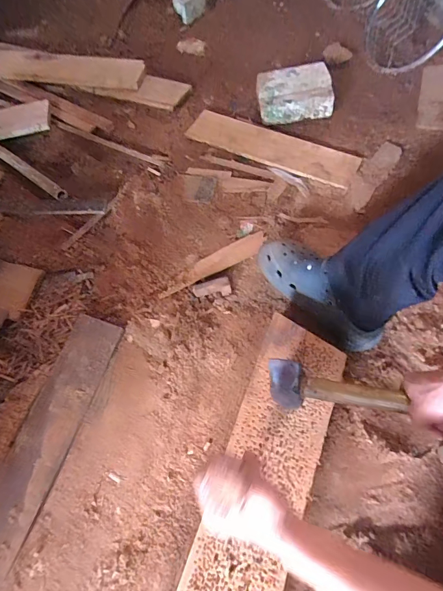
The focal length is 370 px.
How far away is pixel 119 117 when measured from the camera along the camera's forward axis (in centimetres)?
96.4

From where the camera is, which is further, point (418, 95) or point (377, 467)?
point (418, 95)

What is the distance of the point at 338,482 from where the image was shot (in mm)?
563

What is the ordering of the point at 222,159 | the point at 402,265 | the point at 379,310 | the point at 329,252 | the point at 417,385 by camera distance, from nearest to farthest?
the point at 417,385 → the point at 402,265 → the point at 379,310 → the point at 329,252 → the point at 222,159

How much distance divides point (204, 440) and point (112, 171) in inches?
26.73

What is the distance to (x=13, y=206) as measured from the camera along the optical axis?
2.740ft

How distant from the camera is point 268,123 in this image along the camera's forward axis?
2.919ft

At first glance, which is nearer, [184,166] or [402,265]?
[402,265]

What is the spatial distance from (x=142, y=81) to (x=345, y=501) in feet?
3.483

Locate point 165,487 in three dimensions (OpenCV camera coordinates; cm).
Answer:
(-8.7, 29.8, 57.6)

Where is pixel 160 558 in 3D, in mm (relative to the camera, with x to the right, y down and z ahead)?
(-89, 379, 536)

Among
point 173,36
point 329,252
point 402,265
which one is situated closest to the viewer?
point 402,265

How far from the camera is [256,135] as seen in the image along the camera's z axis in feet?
2.958

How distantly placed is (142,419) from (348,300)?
389 millimetres

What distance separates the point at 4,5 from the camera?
117.3 centimetres

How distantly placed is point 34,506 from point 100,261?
0.447 meters

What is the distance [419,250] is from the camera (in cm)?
51.1

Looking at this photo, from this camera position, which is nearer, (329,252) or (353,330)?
(353,330)

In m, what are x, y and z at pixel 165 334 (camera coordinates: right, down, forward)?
(-0.101, 0.070, 0.670)

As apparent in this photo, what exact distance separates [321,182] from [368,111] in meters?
0.248

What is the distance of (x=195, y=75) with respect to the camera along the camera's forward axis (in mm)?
1111

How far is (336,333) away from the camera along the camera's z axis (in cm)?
64.3

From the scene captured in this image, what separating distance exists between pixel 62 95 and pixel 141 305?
709 millimetres
